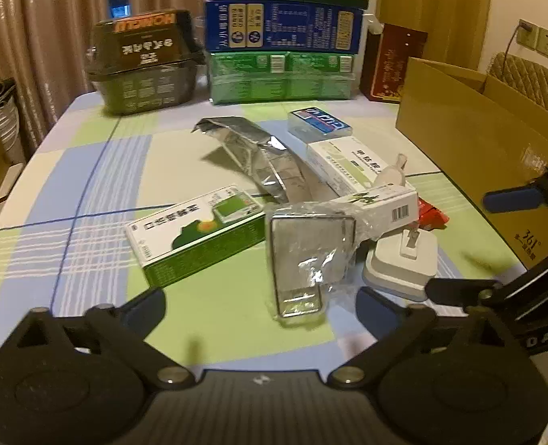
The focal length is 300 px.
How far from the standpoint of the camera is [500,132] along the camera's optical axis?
254 mm

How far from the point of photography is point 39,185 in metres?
0.307

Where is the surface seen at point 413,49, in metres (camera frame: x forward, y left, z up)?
(0.460, -0.272, 0.330)

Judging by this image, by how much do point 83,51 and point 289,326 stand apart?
151.1 centimetres

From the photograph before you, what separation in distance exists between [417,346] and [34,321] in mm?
116

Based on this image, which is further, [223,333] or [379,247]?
[379,247]

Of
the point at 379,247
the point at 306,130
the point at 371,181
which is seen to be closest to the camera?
the point at 379,247

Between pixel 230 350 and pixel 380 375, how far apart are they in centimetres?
14.8

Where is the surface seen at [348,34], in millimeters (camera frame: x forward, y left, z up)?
(450, -137, 335)

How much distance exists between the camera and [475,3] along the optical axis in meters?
0.613

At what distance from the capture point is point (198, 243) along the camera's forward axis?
0.731 feet

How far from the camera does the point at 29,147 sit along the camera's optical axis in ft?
3.735

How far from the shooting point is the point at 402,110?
43.4 centimetres

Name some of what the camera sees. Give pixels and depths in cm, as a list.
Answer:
- open cardboard box (480, 130): 28.5 cm
- silver foil bag (255, 154): 29.1 cm
- dark basket (143, 65): 39.3 cm
- red box (387, 61): 48.6 cm
- blue tin (318, 124): 38.0 cm
- green box (194, 234): 22.8 cm

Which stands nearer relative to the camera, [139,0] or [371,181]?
[371,181]

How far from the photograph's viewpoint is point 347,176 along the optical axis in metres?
0.305

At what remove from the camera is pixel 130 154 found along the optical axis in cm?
36.5

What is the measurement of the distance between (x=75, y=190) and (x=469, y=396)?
388 mm
